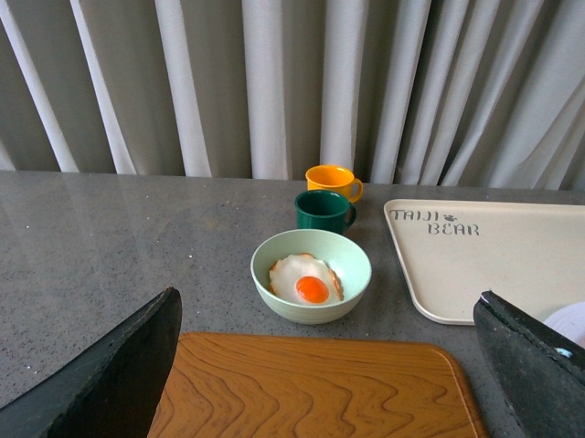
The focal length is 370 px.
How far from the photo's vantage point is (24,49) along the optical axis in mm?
560

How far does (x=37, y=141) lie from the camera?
2.307 feet

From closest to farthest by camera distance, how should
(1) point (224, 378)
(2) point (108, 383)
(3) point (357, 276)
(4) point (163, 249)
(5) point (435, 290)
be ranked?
1. (2) point (108, 383)
2. (1) point (224, 378)
3. (3) point (357, 276)
4. (5) point (435, 290)
5. (4) point (163, 249)

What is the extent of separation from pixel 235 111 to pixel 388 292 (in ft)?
1.37

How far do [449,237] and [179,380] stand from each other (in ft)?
1.34

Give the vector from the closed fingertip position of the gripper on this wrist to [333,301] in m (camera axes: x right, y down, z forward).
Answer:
(0.036, 0.063, 0.295)

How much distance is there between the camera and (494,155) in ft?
2.17

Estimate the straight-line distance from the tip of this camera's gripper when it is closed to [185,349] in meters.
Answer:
0.28

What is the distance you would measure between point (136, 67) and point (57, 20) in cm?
13.1

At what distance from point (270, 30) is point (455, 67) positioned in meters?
0.29

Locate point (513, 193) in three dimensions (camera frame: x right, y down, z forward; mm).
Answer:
(397, -54, 649)

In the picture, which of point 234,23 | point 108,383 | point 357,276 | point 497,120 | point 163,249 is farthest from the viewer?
point 497,120

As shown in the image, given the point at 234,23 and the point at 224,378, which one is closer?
the point at 224,378

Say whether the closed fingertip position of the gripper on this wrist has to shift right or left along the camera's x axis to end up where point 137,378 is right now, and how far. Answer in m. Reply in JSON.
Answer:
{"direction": "left", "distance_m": 0.042}

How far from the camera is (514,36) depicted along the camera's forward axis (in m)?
0.53

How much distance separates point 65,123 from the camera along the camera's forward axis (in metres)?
0.65

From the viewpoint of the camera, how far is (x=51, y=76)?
1.965ft

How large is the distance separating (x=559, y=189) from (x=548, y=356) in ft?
2.53

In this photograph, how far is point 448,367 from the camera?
1.090 ft

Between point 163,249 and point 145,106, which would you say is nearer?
point 163,249

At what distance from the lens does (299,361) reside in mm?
336

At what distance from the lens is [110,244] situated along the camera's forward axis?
511 mm

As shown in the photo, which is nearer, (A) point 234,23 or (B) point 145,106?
(A) point 234,23

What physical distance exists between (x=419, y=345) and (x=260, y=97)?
1.455ft

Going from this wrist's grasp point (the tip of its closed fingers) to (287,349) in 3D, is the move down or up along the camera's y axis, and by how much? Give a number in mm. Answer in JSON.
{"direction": "down", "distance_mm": 98}

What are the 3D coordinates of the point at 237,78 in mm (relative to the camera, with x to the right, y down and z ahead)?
(-93, -248, 617)

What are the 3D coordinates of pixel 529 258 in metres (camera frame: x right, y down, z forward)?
(0.320, 0.047, 0.487)
